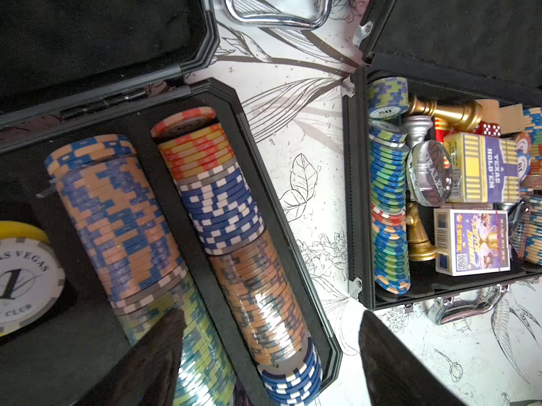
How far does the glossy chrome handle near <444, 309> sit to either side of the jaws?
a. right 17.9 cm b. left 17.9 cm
a.

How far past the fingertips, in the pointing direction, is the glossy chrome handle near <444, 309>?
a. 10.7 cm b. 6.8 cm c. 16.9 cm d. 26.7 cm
a.

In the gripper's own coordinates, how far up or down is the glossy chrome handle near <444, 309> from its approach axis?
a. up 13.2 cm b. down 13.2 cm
b.

